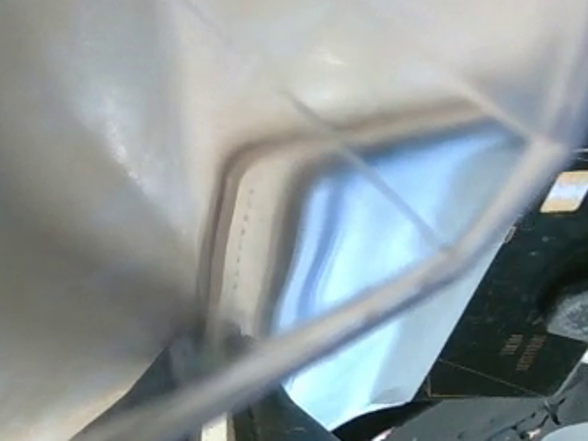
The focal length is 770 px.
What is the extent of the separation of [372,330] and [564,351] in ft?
0.187

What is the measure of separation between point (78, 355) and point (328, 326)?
5.7 centimetres

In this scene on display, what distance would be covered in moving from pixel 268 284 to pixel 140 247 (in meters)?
0.034

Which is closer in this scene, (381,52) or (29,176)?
(29,176)

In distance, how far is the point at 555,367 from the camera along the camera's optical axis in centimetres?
20.7

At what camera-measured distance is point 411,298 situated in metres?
0.177

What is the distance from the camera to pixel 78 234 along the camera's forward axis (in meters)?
0.111

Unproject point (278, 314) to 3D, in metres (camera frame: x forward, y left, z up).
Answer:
(0.157, 0.004, -0.019)

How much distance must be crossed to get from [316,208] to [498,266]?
5.8 cm

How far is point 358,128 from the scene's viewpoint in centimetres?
13.4

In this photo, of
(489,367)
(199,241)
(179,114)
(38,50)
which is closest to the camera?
(38,50)

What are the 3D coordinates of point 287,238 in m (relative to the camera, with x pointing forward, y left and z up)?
(0.142, 0.002, -0.003)

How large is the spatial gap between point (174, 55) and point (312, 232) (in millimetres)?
54

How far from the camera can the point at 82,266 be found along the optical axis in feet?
0.382

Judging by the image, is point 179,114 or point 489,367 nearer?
point 179,114

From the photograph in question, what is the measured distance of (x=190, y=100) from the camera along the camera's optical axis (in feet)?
0.353

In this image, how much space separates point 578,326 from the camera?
0.189 m

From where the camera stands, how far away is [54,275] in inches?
4.48

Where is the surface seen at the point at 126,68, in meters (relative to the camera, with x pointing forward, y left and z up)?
(0.097, 0.022, 0.019)

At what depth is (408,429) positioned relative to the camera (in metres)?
0.264

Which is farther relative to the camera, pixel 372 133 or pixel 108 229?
pixel 372 133

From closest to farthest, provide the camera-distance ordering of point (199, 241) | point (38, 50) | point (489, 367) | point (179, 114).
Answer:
point (38, 50) < point (179, 114) < point (199, 241) < point (489, 367)

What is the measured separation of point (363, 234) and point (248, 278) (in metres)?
0.026
